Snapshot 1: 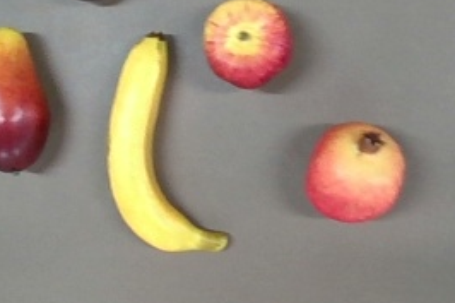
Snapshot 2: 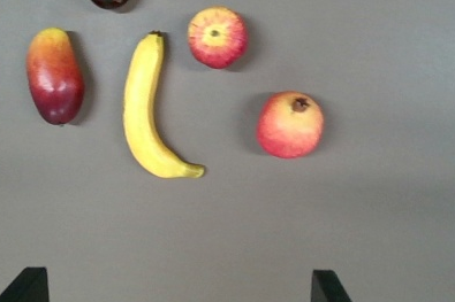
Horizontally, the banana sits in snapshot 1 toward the left.
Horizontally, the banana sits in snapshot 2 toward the left.
